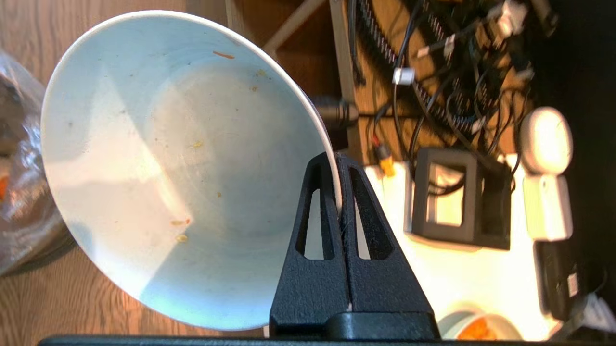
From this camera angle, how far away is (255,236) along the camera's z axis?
182mm

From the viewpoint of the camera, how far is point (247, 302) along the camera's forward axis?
151 millimetres

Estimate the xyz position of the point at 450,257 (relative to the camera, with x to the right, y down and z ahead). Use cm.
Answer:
(16.1, 9.4, 35.2)

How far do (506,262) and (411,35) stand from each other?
316mm

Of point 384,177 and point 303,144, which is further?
point 384,177

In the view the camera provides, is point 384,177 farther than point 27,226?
Yes

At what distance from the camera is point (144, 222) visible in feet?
0.533

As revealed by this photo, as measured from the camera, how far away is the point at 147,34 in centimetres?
11.8

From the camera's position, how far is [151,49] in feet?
0.420

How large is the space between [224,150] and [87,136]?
0.063 m

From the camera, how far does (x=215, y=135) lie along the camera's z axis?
17.0 cm

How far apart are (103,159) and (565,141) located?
0.566m

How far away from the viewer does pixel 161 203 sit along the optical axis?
173 mm

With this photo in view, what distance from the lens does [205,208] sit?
0.603 ft

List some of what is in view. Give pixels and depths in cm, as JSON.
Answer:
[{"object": "dish", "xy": [168, 159], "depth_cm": 17.2}]

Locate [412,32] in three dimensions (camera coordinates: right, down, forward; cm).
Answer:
(11.6, -16.1, 34.7)

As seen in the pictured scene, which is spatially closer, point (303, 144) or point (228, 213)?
point (303, 144)
